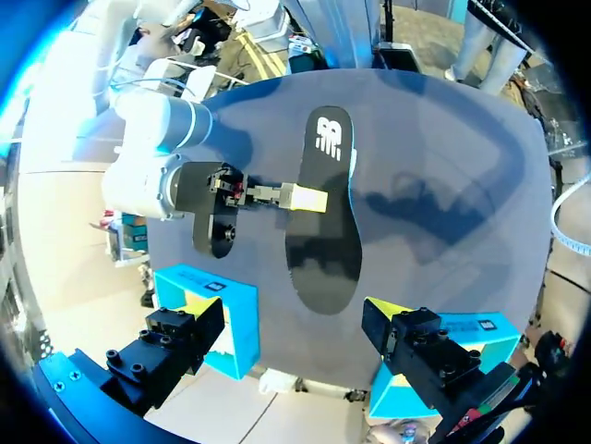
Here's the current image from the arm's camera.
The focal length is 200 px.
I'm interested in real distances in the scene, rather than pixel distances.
Tell me the distance between the spot at 292,64 and the spot at 358,378. Roughly is fine. Tell me briefly.
~152 cm
camera to the spot at 310,322 longer than camera to the spot at 328,251?
Yes
camera to the spot at 271,173 longer than camera to the spot at 369,167?
Yes
Check if the spot at 358,378 is closer to camera than the spot at 292,64.
Yes
i need the depth for the spot at 269,363
Roughly is fine. Tell me briefly.
Its depth is about 57 cm.
dist the spot at 269,363 to the spot at 369,167? Roughly is fine. Tell me briefly.
Estimated: 69 cm.
